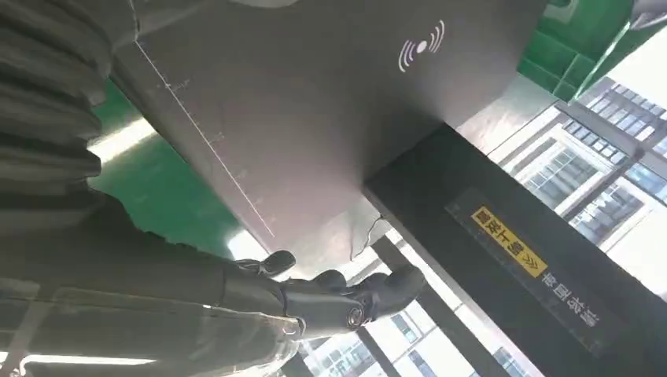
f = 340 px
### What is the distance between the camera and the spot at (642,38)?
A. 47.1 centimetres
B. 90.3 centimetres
A

